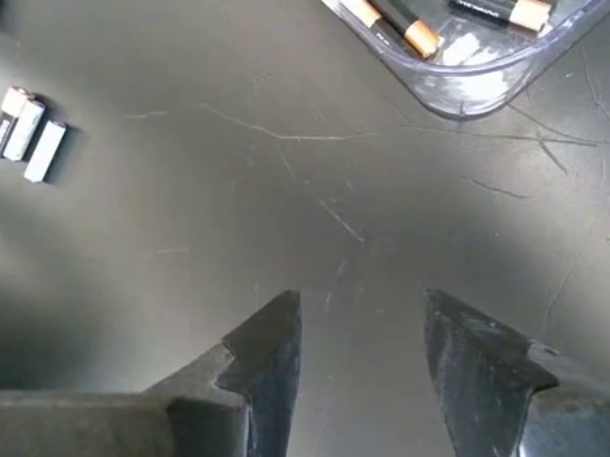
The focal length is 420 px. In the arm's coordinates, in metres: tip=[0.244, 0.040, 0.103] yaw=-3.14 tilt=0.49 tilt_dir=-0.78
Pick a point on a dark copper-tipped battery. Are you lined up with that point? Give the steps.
Dark copper-tipped battery: pixel (376, 25)
Going straight down, the gripper lands at: (413, 269)
Gap right in the image ~ -0.016 m
Gap up in the image ~ 0.115 m
Image right, in the arm's axes = (cos(yaw), sin(yaw)) = (cos(-3.14), sin(-3.14)) = (-1.000, -0.002)
Image up, in the arm's axes = (-sin(yaw), cos(yaw)) = (0.002, -1.000)
Move = gap right * image right + gap up * image up = -0.016 * (-1.000, -0.002) + 0.115 * (0.002, -1.000) = (0.016, -0.115) m
Goal = tip + move = (0.244, 0.040) + (0.016, -0.115) = (0.260, -0.075) m
Distance to move = sqrt(0.016**2 + (-0.115)**2) = 0.116 m
Lined up (within 0.02 m)? 0.116 >= 0.02, so no
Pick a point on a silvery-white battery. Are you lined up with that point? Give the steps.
Silvery-white battery: pixel (55, 128)
Going straight down, the gripper lands at: (413, 269)
Gap right in the image ~ -0.223 m
Gap up in the image ~ 0.084 m
Image right, in the arm's axes = (cos(yaw), sin(yaw)) = (cos(-3.14), sin(-3.14)) = (-1.000, -0.002)
Image up, in the arm's axes = (-sin(yaw), cos(yaw)) = (0.002, -1.000)
Move = gap right * image right + gap up * image up = -0.223 * (-1.000, -0.002) + 0.084 * (0.002, -1.000) = (0.223, -0.084) m
Goal = tip + move = (0.244, 0.040) + (0.223, -0.084) = (0.467, -0.044) m
Distance to move = sqrt(0.223**2 + (-0.084)**2) = 0.238 m
Lined up (within 0.02 m)? 0.238 >= 0.02, so no
